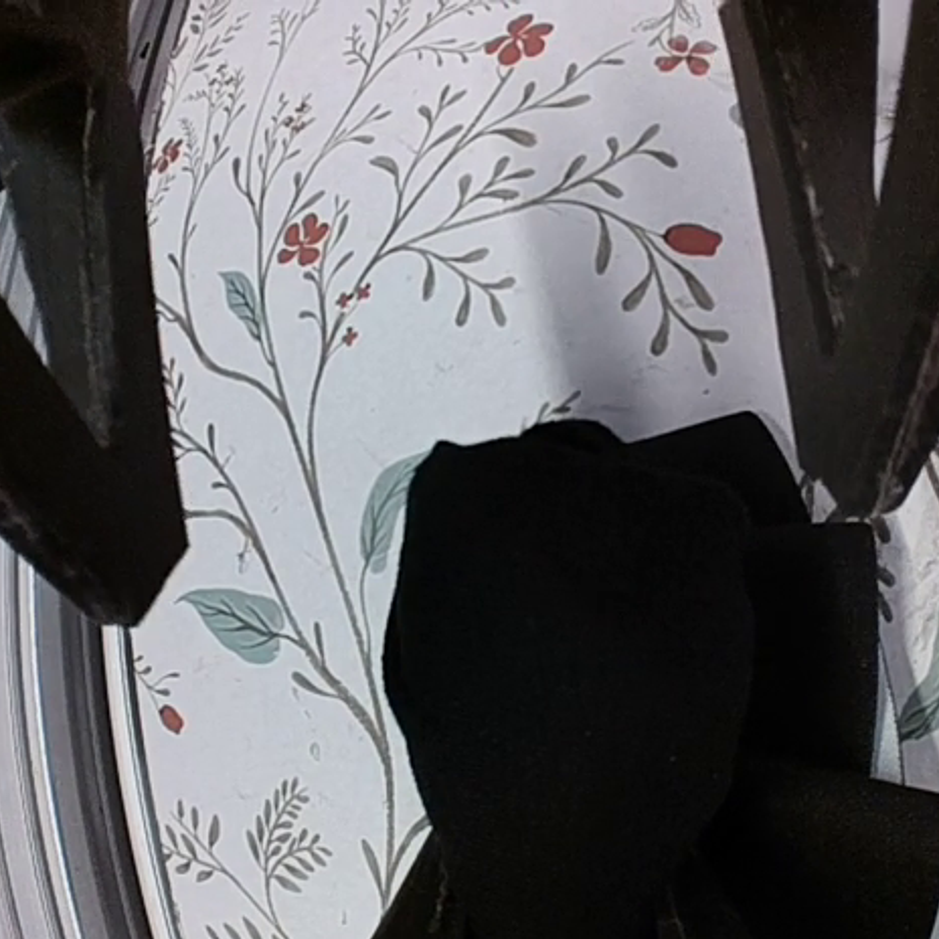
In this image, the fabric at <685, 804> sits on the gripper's right.
